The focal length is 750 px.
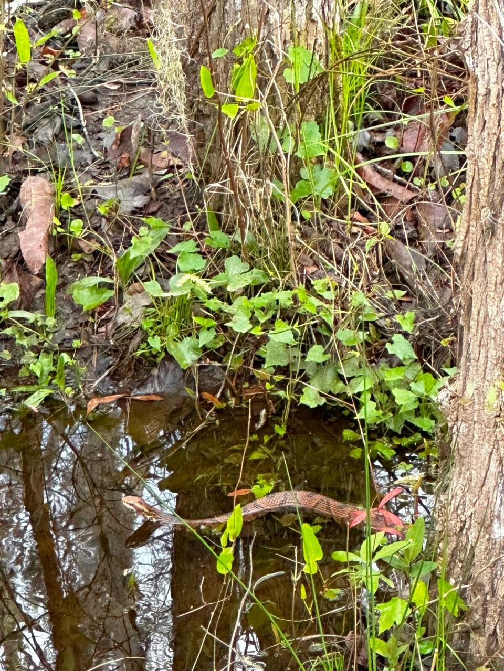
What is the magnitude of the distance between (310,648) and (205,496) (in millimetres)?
917

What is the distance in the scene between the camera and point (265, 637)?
2.48 metres

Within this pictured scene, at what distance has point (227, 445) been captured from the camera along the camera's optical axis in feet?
11.1

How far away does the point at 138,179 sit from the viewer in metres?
4.26

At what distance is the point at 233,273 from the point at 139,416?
2.67 ft

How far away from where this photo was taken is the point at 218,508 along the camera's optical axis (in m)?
3.11

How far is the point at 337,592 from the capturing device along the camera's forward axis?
2596 millimetres

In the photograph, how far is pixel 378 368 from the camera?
11.2 feet

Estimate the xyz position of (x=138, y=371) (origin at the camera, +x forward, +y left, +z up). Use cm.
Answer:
(375, 56, -18)

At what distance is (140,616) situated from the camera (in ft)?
8.39

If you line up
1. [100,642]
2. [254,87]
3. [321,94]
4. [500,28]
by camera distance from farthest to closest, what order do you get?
[321,94] > [254,87] > [100,642] > [500,28]

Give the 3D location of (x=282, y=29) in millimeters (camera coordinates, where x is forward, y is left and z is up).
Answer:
(3551, -145, 1445)

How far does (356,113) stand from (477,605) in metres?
2.61

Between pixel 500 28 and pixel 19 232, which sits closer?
pixel 500 28

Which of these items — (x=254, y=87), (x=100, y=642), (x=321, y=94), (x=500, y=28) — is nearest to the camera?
(x=500, y=28)

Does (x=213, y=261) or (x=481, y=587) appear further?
(x=213, y=261)

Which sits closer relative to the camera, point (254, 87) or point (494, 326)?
point (494, 326)

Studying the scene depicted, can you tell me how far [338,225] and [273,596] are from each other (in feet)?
6.23

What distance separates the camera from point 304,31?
358 centimetres

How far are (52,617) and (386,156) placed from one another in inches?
111

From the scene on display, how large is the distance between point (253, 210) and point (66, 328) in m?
1.15

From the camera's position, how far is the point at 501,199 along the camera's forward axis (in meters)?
1.87

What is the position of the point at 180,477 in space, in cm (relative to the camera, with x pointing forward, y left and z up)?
(326, 31, -62)
